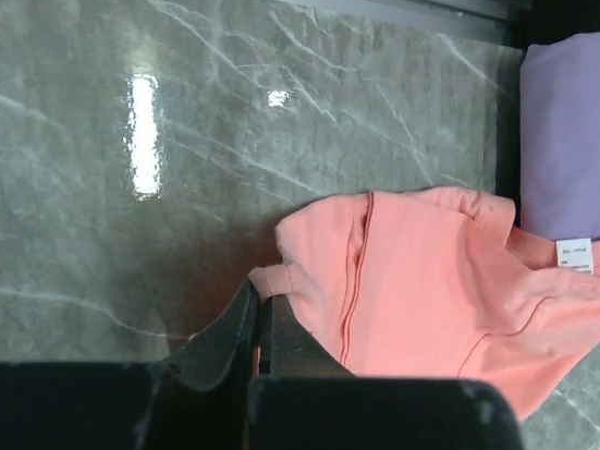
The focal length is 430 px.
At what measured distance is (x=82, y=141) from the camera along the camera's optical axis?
0.19 metres

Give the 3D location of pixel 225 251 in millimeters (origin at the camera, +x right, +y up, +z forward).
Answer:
(-41, -14, 232)

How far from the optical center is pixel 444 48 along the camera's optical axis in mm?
289

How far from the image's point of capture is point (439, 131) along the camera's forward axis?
0.980 feet

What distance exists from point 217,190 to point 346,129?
8.9 centimetres

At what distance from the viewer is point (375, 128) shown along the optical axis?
0.888 ft

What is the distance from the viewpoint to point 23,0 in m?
0.17

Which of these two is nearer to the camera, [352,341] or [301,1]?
[301,1]

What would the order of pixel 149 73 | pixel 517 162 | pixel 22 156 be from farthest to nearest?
1. pixel 517 162
2. pixel 149 73
3. pixel 22 156

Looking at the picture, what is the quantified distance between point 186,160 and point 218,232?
41 millimetres

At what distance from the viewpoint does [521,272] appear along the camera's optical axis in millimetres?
289

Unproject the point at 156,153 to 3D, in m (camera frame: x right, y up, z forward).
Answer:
(-0.070, 0.035, 0.206)

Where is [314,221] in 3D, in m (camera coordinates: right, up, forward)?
(0.008, 0.002, 0.253)

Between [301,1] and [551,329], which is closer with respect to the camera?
[301,1]

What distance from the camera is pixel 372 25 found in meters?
0.26

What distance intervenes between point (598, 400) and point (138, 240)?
0.56 metres

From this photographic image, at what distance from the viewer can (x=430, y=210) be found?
0.30 m

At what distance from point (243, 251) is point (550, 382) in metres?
0.28

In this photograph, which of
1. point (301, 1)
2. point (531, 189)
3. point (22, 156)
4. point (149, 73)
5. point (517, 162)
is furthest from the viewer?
point (517, 162)

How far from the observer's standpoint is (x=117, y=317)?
20.8 cm

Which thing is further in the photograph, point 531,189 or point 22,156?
point 531,189

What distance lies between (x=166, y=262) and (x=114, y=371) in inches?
7.52

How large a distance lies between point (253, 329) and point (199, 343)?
18mm
